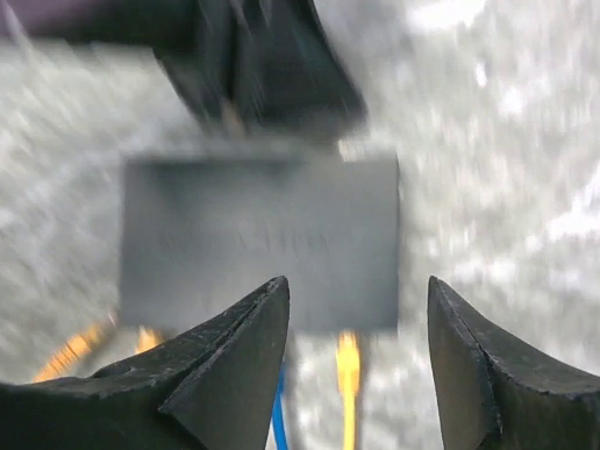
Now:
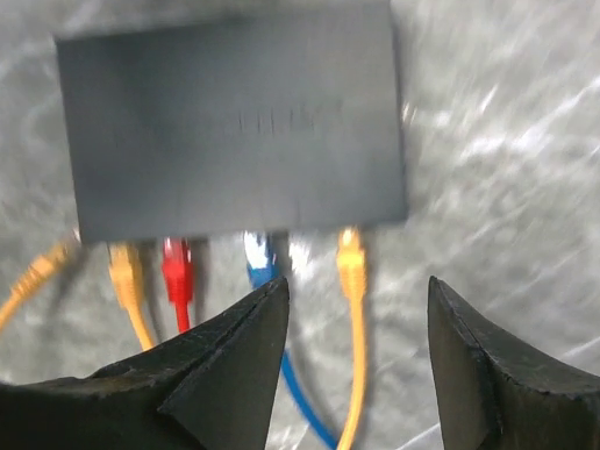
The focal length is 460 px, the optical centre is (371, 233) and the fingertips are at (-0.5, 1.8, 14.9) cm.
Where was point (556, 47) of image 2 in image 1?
[524, 197]
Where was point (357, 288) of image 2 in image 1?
[352, 382]
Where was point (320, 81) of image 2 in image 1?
[334, 211]
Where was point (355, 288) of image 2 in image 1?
[349, 381]
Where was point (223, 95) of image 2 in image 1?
[255, 216]
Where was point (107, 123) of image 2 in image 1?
[156, 230]
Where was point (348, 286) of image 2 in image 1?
[343, 379]
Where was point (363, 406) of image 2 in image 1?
out of view
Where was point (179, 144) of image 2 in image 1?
[214, 252]
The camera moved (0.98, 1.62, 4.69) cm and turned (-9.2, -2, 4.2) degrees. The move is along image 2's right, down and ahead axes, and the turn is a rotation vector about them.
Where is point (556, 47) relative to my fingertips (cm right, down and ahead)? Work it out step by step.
Match in image 1: (524, 197)
Lens distortion: small
Corrected for the turn = (524, 197) rotated by (9.2, 2, -4.2) degrees = (541, 108)
Shift in y = 108 - 47 = 61 px
Pixels from centre = 108 - 233 = -125 px
Depth = (focal length · move down - pixels from centre · move ahead) / shift = (460 · 1.62 - (-125) · 4.69) / 61 = (745.2 - (-586.25)) / 61 = 1331.45 / 61 = 21.8 cm
Right of the camera ≈ 8.9 cm
Down from the camera ≈ -8.9 cm
From the fingertips = (right, down, depth) - fingertips = (8.9, -8.9, 21.8) - (-0.5, 1.8, 14.9) = (9.4, -10.7, 6.9) cm
Would the fingertips close on that exact spot? no
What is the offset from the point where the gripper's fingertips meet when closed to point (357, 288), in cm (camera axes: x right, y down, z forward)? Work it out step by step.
Match in image 1: (352, 382)
Lens distortion: small
Corrected for the turn = (352, 382) rotated by (9.2, 2, -4.2) degrees = (376, 304)
Shift in x = 376 - 357 = 19 px
Pixels from centre = 376 - 371 = 5 px
Depth = (focal length · move right - pixels from centre · move ahead) / shift = (460 · 0.98 - 5 · 4.69) / 19 = (450.8 - 23.45) / 19 = 427.35 / 19 = 22.5 cm
Right of the camera = (x - centre x) · depth / focal length = (357 - 371) · 22.5 / 460 = -0.7 cm
Down from the camera = (y - centre y) · depth / focal length = (288 - 233) · 22.5 / 460 = 2.7 cm
From the fingertips = (right, down, depth) - fingertips = (-0.7, 2.7, 22.5) - (-0.5, 1.8, 14.9) = (-0.2, 0.9, 7.6) cm
Would the fingertips close on that exact spot? no
